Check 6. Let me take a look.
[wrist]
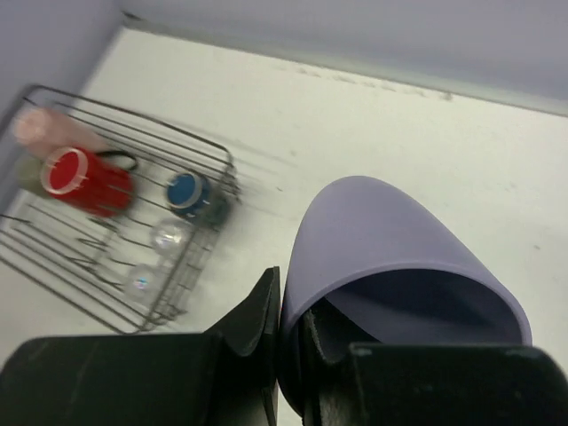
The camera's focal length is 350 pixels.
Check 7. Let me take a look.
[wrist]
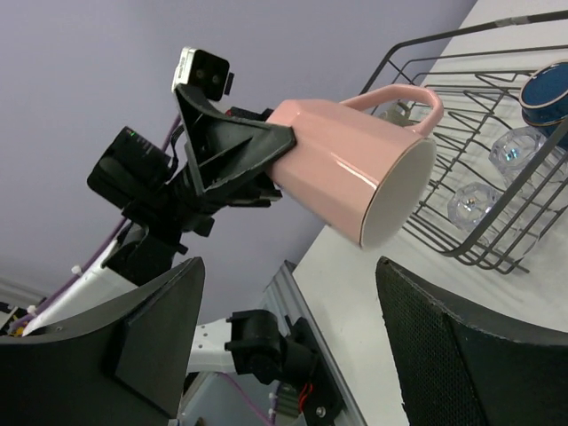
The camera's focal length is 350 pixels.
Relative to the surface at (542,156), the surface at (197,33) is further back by 33.3 cm.
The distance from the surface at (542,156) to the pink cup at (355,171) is 18.1 cm.
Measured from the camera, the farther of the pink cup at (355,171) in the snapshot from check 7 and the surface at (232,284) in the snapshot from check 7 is the surface at (232,284) in the snapshot from check 7.
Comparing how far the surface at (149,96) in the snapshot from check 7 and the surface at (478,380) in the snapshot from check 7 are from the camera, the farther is the surface at (149,96) in the snapshot from check 7.
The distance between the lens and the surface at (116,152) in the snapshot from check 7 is 31.7 cm.
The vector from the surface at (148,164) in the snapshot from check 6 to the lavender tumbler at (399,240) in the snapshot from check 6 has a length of 55.0 cm.
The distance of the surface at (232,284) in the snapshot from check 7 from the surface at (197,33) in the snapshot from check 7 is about 51.9 cm.
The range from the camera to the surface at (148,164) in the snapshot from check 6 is 57.5 cm.
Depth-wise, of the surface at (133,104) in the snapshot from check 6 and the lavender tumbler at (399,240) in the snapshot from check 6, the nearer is the lavender tumbler at (399,240) in the snapshot from check 6.
